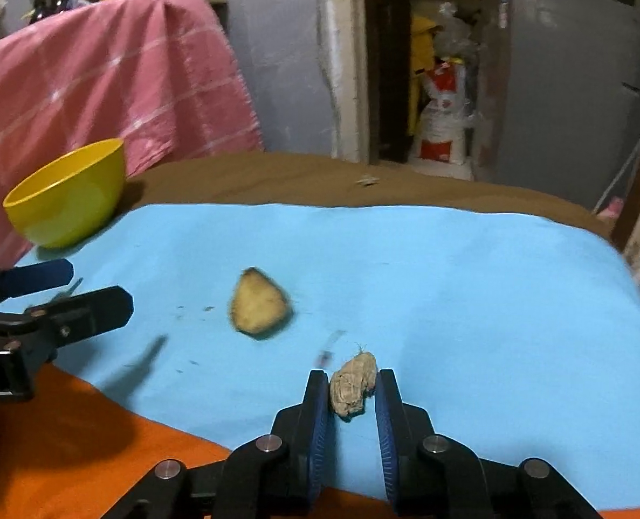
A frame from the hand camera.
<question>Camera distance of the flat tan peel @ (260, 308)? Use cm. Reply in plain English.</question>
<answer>From where the picture was taken, the flat tan peel @ (260, 308) is about 15.4 cm away.</answer>
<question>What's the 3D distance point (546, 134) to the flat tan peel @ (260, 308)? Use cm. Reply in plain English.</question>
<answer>The distance separating point (546, 134) and the flat tan peel @ (260, 308) is roughly 99.6 cm.</answer>
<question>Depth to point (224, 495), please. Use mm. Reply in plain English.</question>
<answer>Looking through the camera, point (224, 495) is about 56 mm away.</answer>
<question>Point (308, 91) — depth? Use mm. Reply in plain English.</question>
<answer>Point (308, 91) appears at a camera distance of 596 mm.</answer>
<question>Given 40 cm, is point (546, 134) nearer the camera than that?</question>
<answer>no</answer>
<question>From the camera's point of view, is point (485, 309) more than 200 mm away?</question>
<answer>no</answer>
